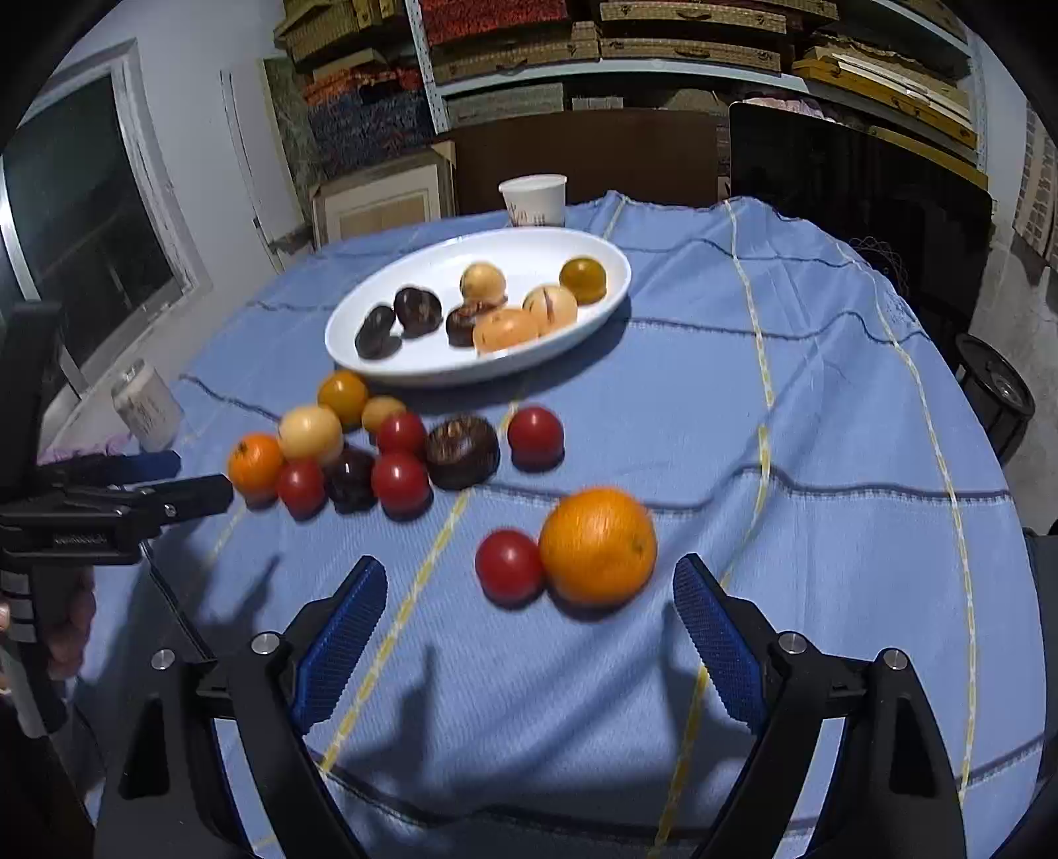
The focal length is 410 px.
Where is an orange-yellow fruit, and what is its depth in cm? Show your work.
Position in the image: (596, 541)
Endpoints: (584, 490), (613, 605)
Span in pixels = sqrt((613 - 584)**2 + (605 - 490)**2) = 119 px
Actual span ~ 4.4 cm
Depth = focal length * actual span / span in pixels = 410 * 4.4 / 119 = 15.2 cm
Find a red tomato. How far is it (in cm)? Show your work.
Position in the image: (508, 565)
Endpoints: (498, 530), (519, 603)
Span in pixels = sqrt((519 - 498)**2 + (603 - 530)**2) = 76 px
Actual span ~ 3.1 cm
Depth = focal length * actual span / span in pixels = 410 * 3.1 / 76 = 16.7 cm
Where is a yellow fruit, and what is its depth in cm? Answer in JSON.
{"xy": [310, 431], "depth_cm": 21.3}
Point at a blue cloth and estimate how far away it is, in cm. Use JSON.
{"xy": [530, 732], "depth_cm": 12.4}
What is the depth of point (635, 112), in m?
0.837
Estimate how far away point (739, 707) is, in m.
0.063
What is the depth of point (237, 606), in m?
0.176
